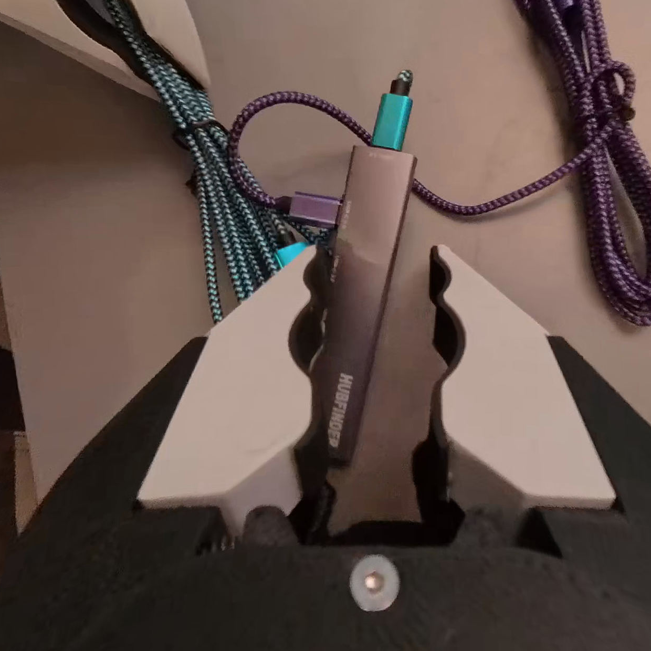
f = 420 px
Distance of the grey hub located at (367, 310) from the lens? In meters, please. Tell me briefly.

Somewhere near 0.142 m.

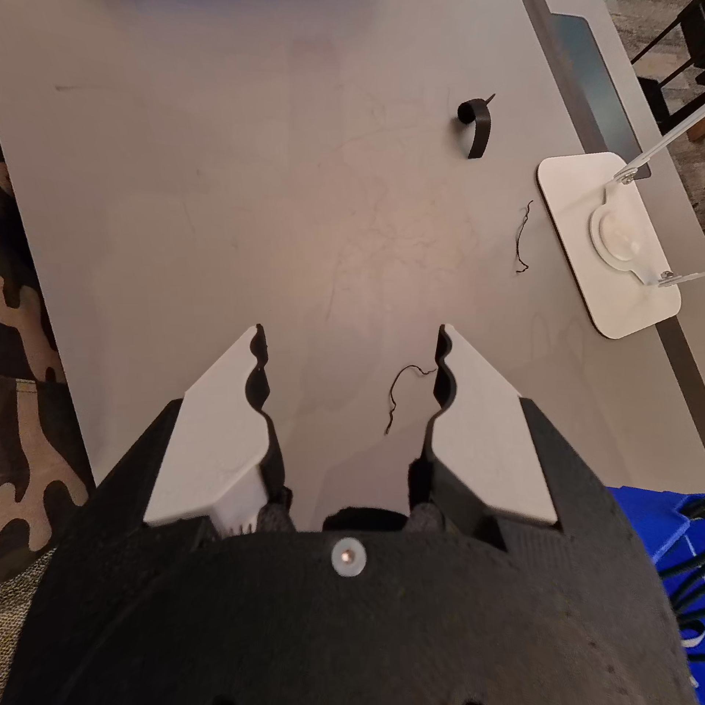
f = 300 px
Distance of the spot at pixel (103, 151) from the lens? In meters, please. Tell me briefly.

Somewhere near 0.216 m.

